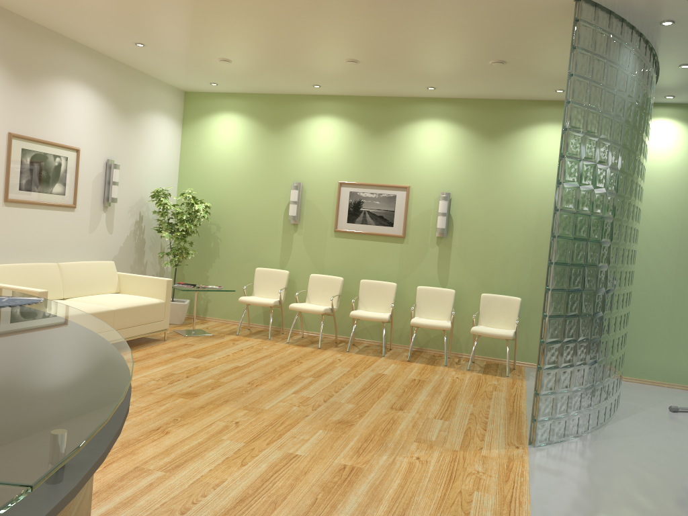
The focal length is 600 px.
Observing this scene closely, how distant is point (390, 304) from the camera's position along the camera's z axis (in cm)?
781

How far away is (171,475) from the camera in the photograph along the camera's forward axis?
3.45m

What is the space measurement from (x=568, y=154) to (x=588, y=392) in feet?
6.44

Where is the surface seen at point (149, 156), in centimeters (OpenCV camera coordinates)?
(-268, -140, 820)

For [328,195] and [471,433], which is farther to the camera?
[328,195]

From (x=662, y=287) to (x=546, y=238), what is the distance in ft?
4.72

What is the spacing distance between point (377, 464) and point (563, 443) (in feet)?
5.51

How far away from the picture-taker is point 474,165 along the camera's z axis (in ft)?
25.2

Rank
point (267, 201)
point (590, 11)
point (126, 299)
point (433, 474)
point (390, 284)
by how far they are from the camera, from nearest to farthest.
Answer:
1. point (433, 474)
2. point (590, 11)
3. point (126, 299)
4. point (390, 284)
5. point (267, 201)

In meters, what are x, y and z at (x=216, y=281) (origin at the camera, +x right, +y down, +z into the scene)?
(-1.87, 0.35, 8.77)

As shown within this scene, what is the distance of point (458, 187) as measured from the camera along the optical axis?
7.75 meters

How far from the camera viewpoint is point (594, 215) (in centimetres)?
468

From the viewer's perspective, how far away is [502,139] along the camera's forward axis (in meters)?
7.58

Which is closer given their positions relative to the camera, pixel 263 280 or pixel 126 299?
pixel 126 299

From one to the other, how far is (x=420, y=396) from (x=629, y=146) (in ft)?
9.46

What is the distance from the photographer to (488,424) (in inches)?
196

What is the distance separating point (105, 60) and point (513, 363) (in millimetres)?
6167

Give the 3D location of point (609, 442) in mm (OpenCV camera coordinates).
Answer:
(2139, 1484, 4796)

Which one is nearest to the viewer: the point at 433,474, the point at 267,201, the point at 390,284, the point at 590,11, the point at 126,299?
the point at 433,474

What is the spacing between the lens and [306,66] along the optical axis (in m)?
6.86

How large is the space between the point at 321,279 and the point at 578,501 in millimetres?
4949

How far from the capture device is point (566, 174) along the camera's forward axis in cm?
444

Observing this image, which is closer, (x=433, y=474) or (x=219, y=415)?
(x=433, y=474)
